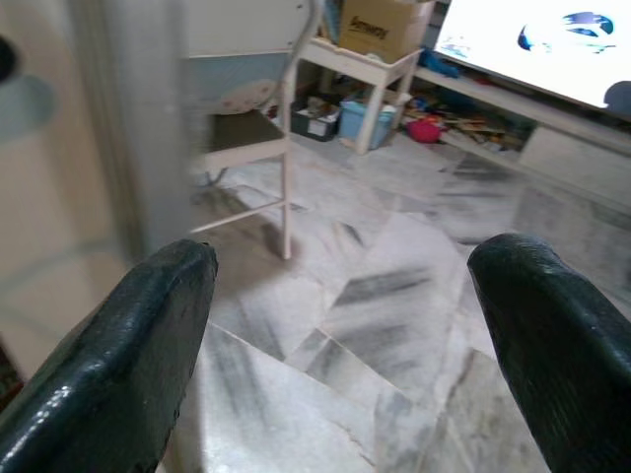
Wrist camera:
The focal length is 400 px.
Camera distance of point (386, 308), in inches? 44 in.
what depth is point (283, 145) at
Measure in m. 0.97 m.
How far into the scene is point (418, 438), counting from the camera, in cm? 87 cm.
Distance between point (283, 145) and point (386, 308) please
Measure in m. 0.53 m.
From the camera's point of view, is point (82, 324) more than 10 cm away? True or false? False.
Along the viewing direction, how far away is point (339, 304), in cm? 111 cm.
